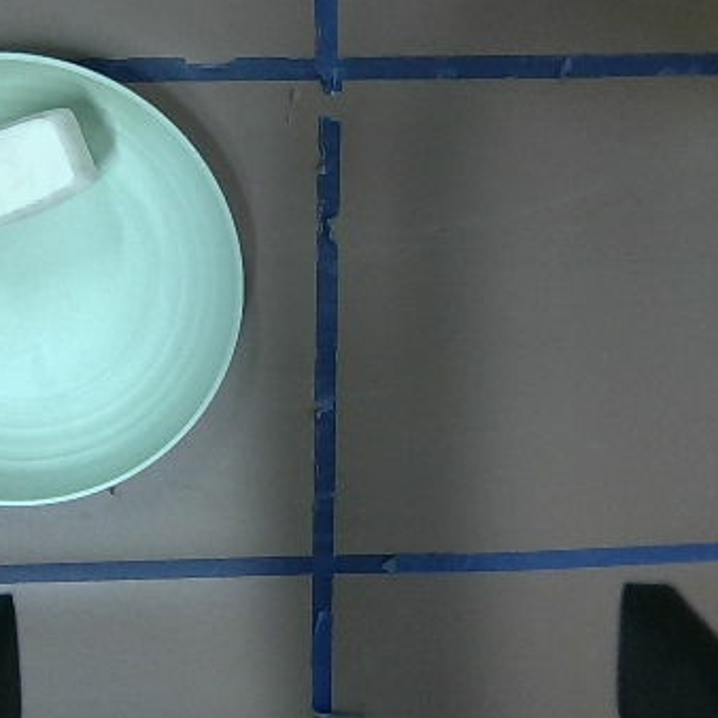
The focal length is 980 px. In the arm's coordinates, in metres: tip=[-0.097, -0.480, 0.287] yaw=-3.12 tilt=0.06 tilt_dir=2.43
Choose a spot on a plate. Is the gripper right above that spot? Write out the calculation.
Plate: at (98, 304)
Spot straight below the gripper: (238, 300)
Offset right in the picture ≈ -0.063 m
Offset up in the picture ≈ -0.006 m
Picture right, in the arm's axes = (cos(yaw), sin(yaw)) = (cos(-3.12), sin(-3.12)) = (-1.000, -0.022)
Picture up, in the arm's axes = (-sin(yaw), cos(yaw)) = (0.022, -1.000)
Move = offset right · picture right + offset up · picture up = -0.063 · (-1.000, -0.022) + (-0.006) · (0.022, -1.000) = (0.063, 0.007) m
Target = tip + move = (-0.097, -0.480) + (0.063, 0.007) = (-0.034, -0.473) m
Distance to move = √(0.063² + 0.007²) = 0.063 m
Lined up (within 0.02 m)? 0.063 ≥ 0.02, so no
